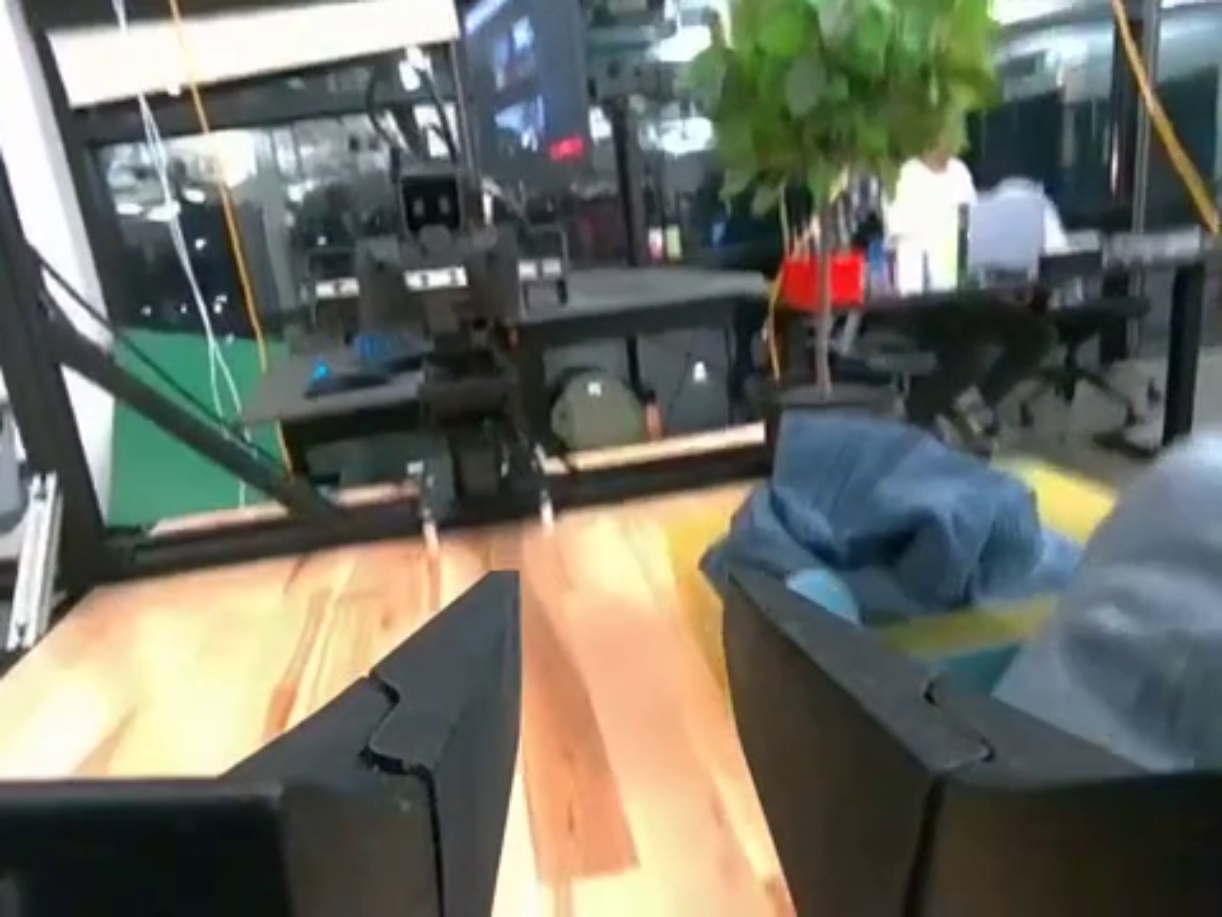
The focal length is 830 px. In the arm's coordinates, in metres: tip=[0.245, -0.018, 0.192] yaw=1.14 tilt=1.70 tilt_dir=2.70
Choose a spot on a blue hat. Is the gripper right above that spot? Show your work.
Blue hat: pixel (887, 520)
Spot straight below the gripper: below the picture
Error right in the picture ~ 0.127 m
Error up in the picture ~ 0.255 m
Picture right, in the arm's axes = (cos(yaw), sin(yaw)) = (cos(1.14), sin(1.14)) = (0.418, 0.909)
Picture up, in the arm's axes = (-sin(yaw), cos(yaw)) = (-0.909, 0.418)
Move = error right * picture right + error up * picture up = 0.127 * (0.418, 0.909) + 0.255 * (-0.909, 0.418) = (-0.179, 0.222) m
Target = tip + move = (0.245, -0.018) + (-0.179, 0.222) = (0.066, 0.204) m
Distance to move = sqrt((-0.179)**2 + 0.222**2) = 0.285 m
Lined up (within 0.02 m)? 0.285 >= 0.02, so no
